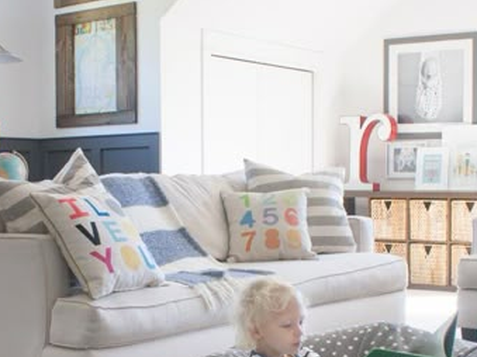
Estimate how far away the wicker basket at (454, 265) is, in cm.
685.2
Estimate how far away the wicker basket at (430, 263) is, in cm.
695.3
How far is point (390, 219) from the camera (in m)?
7.15
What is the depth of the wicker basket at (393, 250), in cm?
713.5
